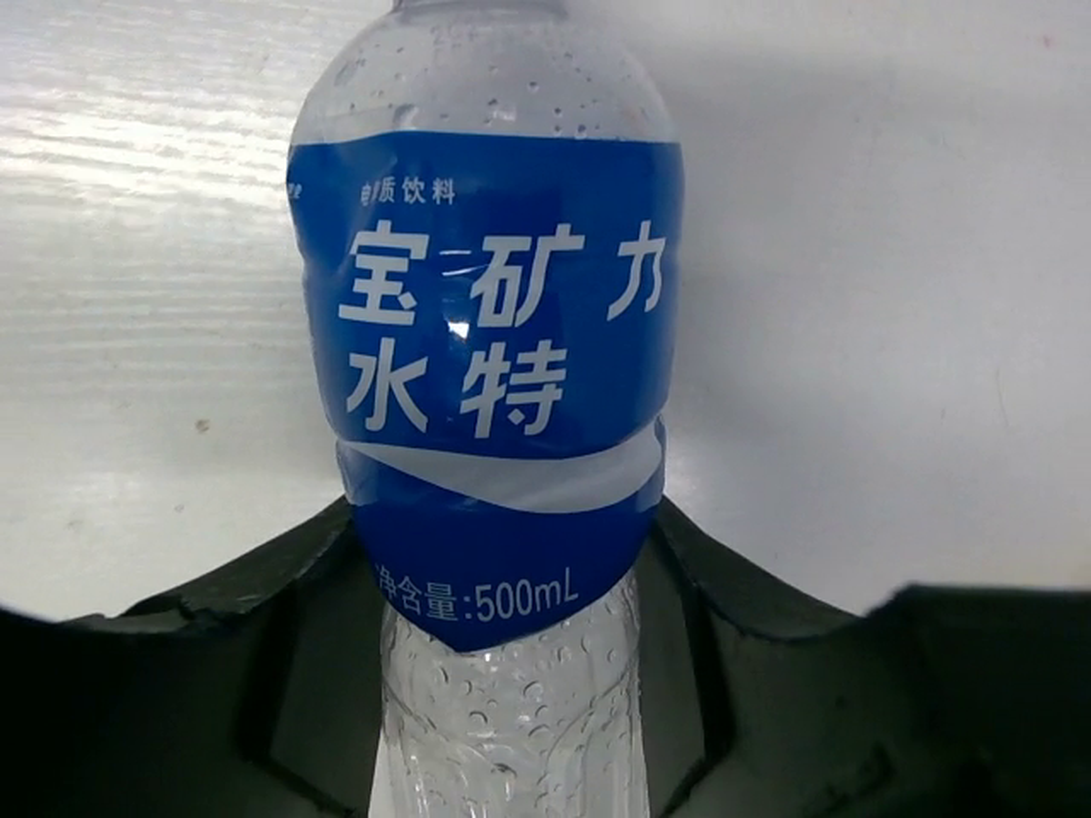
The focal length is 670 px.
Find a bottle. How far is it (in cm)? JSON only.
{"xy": [486, 157], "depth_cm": 8.7}
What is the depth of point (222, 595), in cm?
7.9
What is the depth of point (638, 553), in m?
0.116
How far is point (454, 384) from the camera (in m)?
0.092
